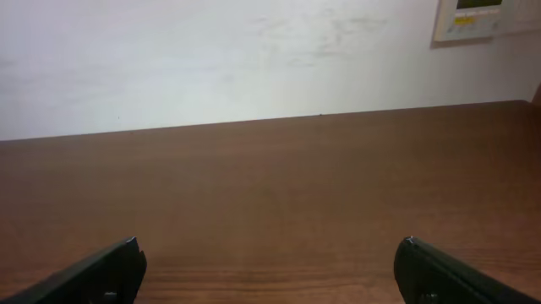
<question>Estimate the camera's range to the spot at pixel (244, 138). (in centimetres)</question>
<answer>I'd say 56.0 cm.</answer>
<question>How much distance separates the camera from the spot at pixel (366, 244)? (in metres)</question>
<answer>About 0.304 m.</answer>
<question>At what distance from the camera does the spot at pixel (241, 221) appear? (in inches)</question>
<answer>Somewhere near 13.8 in.</answer>
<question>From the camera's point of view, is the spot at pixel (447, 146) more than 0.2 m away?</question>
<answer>Yep</answer>
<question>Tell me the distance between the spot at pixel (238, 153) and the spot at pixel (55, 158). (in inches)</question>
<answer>It's about 14.8 in.</answer>
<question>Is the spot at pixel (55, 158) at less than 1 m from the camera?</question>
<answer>Yep</answer>
